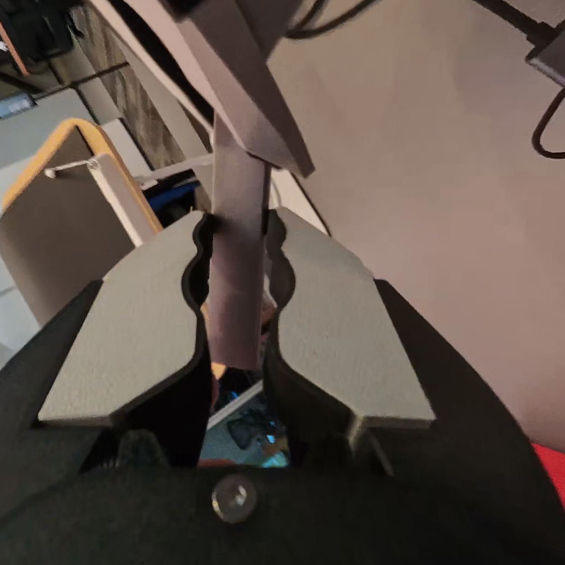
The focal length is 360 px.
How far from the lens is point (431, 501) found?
2.18 inches

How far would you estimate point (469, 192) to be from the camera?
0.236m

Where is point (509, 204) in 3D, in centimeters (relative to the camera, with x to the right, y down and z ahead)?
(12.7, -4.7, 22.2)

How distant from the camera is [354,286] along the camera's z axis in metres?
0.095

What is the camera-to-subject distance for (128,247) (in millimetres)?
386

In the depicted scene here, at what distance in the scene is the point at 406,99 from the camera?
23.0 centimetres

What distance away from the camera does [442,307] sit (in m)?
0.324

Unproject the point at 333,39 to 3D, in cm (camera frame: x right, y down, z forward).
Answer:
(3.4, -17.2, 24.5)

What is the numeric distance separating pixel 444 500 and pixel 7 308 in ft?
16.684

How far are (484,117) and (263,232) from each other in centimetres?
15.0

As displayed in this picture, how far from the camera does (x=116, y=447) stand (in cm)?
6.3

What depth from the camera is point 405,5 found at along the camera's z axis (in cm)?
19.4

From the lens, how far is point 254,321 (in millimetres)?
147

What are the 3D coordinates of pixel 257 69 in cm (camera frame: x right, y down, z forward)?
(-0.8, -6.1, 9.7)
